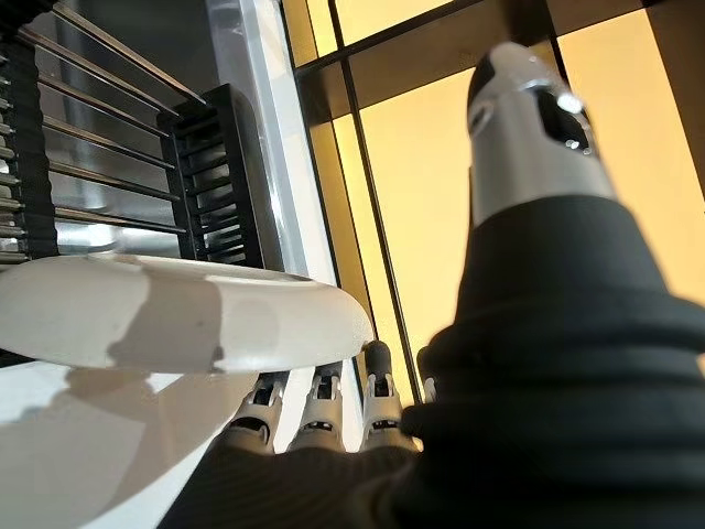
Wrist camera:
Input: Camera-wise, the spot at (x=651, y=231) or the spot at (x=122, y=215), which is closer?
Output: That's the spot at (x=122, y=215).
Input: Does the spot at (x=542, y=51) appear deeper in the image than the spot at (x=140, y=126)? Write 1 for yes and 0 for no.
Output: 1
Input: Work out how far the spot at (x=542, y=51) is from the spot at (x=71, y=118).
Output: Roughly 18.0 inches in a straight line.
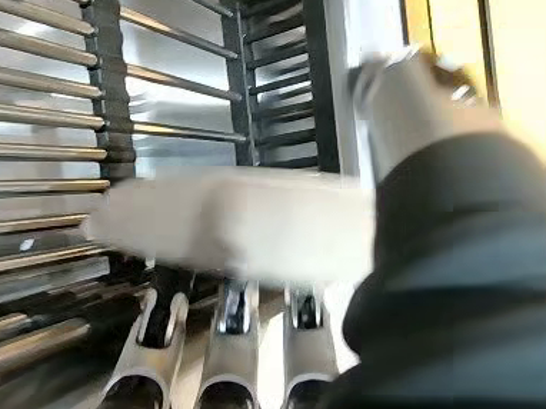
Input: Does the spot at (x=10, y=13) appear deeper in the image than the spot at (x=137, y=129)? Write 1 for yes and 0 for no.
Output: 0
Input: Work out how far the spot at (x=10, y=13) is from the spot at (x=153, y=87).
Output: Roughly 3.2 inches in a straight line.
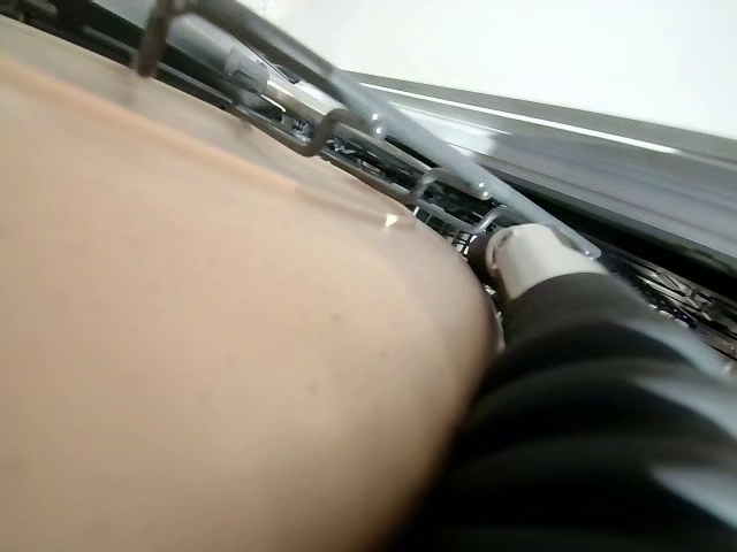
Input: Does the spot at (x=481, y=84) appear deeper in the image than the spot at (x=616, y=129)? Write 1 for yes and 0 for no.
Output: 1
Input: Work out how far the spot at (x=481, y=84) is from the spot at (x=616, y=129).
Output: Roughly 3.5 inches in a straight line.
